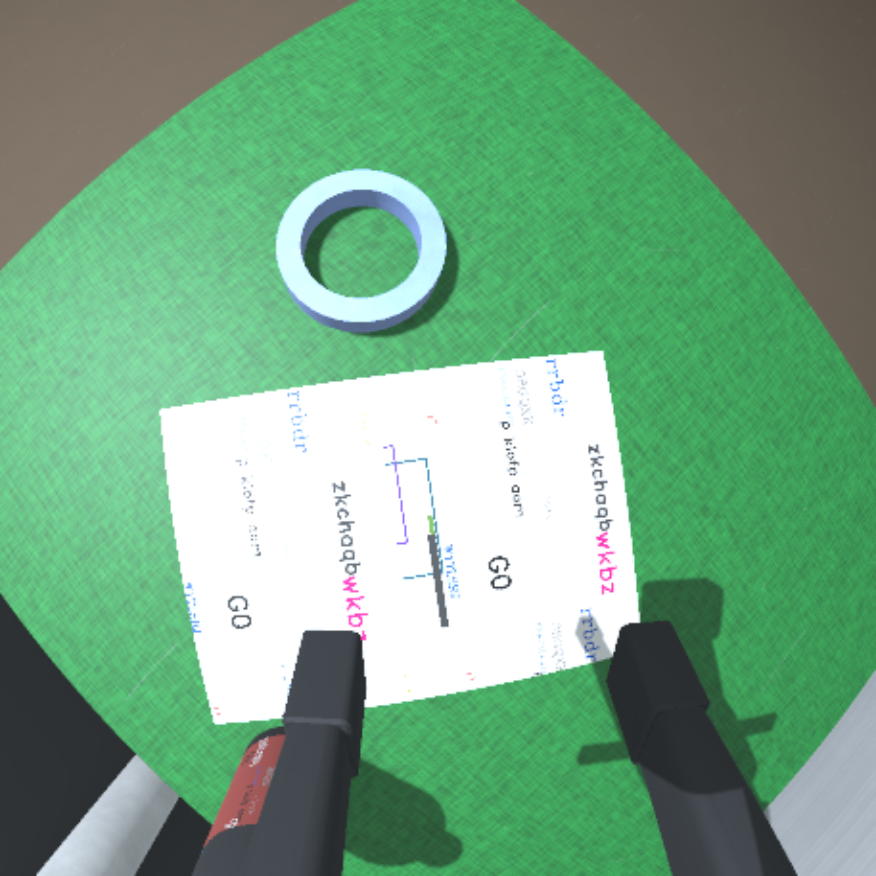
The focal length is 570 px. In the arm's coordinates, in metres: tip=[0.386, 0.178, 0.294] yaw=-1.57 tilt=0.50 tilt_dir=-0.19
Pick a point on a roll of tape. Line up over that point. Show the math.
Roll of tape: pixel (361, 196)
Spot straight below the gripper: (397, 529)
Offset right in the image ≈ -0.026 m
Offset up in the image ≈ 0.216 m
Image right, in the arm's axes = (cos(yaw), sin(yaw)) = (cos(-1.57), sin(-1.57)) = (0.001, -1.000)
Image up, in the arm's axes = (-sin(yaw), cos(yaw)) = (1.000, 0.001)
Move = offset right × image right + offset up × image up = -0.026 × (0.001, -1.000) + 0.216 × (1.000, 0.001) = (0.216, 0.026) m
Goal = tip + move = (0.386, 0.178) + (0.216, 0.026) = (0.602, 0.204) m
Length of the move = √(0.216² + 0.026²) = 0.218 m
Lined up to begin with (within 0.02 m)? 0.218 ≥ 0.02, so no
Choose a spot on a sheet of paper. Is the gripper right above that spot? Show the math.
Sheet of paper: pixel (403, 528)
Spot straight below the gripper: (397, 529)
Offset right in the image ≈ 0.003 m
Offset up in the image ≈ 0.001 m
Image right, in the arm's axes = (cos(yaw), sin(yaw)) = (cos(-1.57), sin(-1.57)) = (0.001, -1.000)
Image up, in the arm's axes = (-sin(yaw), cos(yaw)) = (1.000, 0.001)
Move = offset right × image right + offset up × image up = 0.003 × (0.001, -1.000) + 0.001 × (1.000, 0.001) = (0.001, -0.003) m
Goal = tip + move = (0.386, 0.178) + (0.001, -0.003) = (0.387, 0.175) m
Length of the move = √(0.001² + (-0.003)²) = 0.003 m
Lined up (within 0.02 m)? 0.003 < 0.02, so yes
